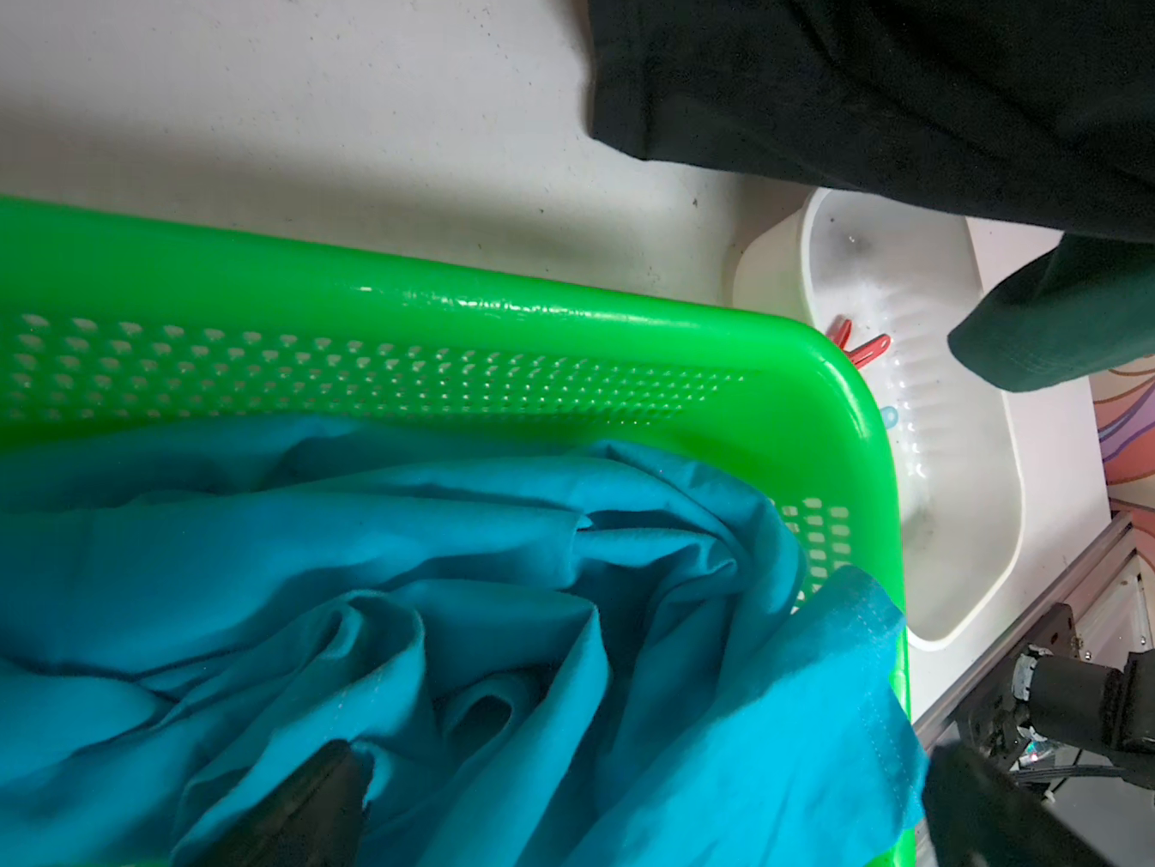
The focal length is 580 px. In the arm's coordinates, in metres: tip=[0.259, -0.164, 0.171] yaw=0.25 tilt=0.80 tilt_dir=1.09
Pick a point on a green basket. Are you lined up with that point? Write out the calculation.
Green basket: pixel (9, 322)
Spot straight below the gripper: (469, 659)
Gap right in the picture ≈ -0.095 m
Gap up in the picture ≈ 0.075 m
Picture right, in the arm's axes = (cos(yaw), sin(yaw)) = (cos(0.25), sin(0.25)) = (0.969, 0.247)
Picture up, in the arm's axes = (-sin(yaw), cos(yaw)) = (-0.247, 0.969)
Move = gap right * picture right + gap up * picture up = -0.095 * (0.969, 0.247) + 0.075 * (-0.247, 0.969) = (-0.111, 0.049) m
Goal = tip + move = (0.259, -0.164) + (-0.111, 0.049) = (0.148, -0.115) m
Length of the move = sqrt((-0.111)^2 + 0.049^2) = 0.121 m
Lined up (within 0.02 m)? 0.121 >= 0.02, so no
